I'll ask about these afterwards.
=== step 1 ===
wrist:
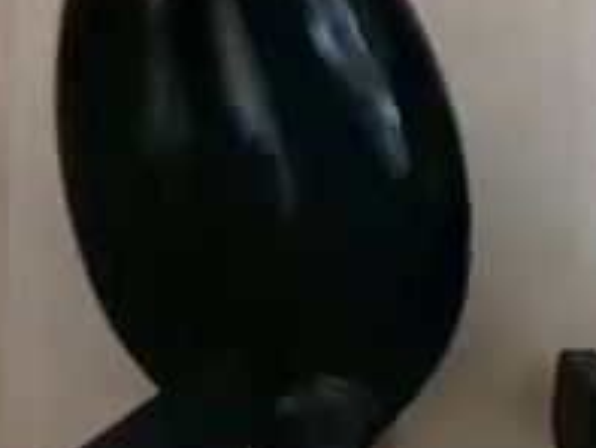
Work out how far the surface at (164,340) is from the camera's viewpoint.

105 mm.

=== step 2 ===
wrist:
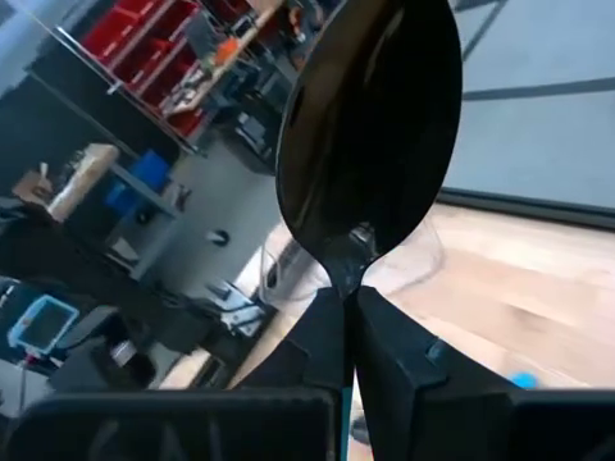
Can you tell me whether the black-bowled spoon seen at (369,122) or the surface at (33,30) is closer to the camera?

The black-bowled spoon seen at (369,122).

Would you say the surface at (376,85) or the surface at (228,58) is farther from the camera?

The surface at (228,58).

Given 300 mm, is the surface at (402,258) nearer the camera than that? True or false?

False.

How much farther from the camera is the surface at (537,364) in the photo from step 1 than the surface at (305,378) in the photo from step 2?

50 mm.

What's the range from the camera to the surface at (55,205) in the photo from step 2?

2380 mm.

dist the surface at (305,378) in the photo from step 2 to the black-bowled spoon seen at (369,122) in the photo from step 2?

68 mm.

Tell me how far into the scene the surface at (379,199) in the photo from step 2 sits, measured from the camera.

110 mm.

